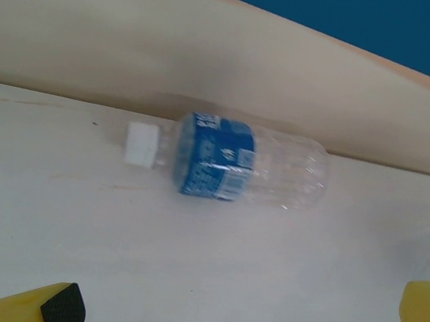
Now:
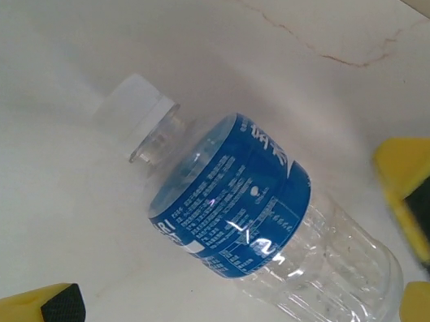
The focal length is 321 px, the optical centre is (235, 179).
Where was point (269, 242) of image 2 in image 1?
moved
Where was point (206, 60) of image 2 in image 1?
[185, 232]
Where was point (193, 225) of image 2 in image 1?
moved
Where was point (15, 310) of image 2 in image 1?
on the gripper
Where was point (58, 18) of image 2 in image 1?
[83, 236]
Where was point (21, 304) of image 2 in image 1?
on the gripper
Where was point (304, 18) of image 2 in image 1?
hidden
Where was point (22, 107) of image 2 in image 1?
hidden
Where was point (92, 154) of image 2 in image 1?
out of view
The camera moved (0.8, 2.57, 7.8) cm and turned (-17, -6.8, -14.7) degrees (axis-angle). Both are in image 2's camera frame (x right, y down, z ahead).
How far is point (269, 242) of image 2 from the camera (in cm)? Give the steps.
Same point in image 1: it moved, so can't triangulate
Estimated depth ≈ 12.9 cm
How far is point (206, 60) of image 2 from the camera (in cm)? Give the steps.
Same point in image 1: (185, 232)
Lens distortion: small
Corrected for the turn = (185, 232) rotated by (17, 6.8, 14.7) degrees = (224, 127)
Disparity in y = 127 − 60 = 67 px
Pixels from centre = 127 − 179 = -52 px
Depth = (focal length × move down − pixels from centre × move ahead) / disparity = (321 × 2.57 − (-52) × 7.8) / 67 = (824.97 − (-405.6)) / 67 = 1230.57 / 67 = 18.4 cm
